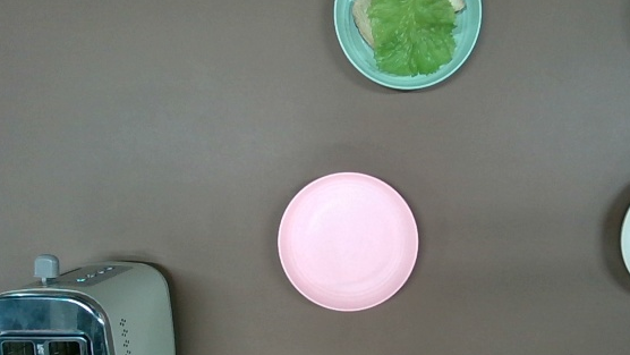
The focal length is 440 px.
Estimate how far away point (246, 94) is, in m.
0.617
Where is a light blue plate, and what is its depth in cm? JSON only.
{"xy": [468, 15], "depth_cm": 58.3}
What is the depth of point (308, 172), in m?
0.633
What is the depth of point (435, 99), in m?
0.618
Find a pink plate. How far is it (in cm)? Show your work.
Position in the image: (347, 234)
Edge pixels: (299, 192), (397, 291)
Size in pixels = √((397 − 299)² + (291 − 192)²) = 139 px
Actual size ≈ 20.0 cm
Distance from the camera = focal length × actual size ÷ size in pixels = 440 × 20.0 ÷ 139 = 63.3 cm
